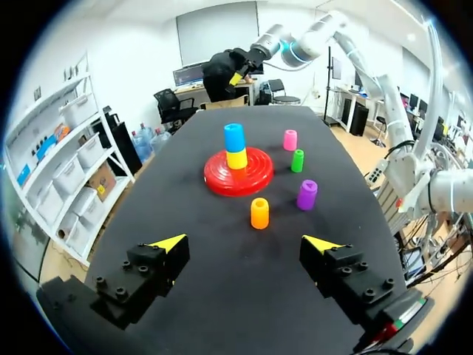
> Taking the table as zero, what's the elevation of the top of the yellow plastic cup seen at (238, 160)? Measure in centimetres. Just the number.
6.1
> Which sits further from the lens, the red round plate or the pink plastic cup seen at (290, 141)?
pink plastic cup
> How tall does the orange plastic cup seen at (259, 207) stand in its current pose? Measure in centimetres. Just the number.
5.1
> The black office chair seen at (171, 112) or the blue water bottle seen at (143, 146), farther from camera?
black office chair
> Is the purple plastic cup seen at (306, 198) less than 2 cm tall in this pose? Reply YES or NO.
NO
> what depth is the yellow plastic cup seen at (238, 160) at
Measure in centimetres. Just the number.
35.3
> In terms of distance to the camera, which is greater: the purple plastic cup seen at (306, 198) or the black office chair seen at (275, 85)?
black office chair
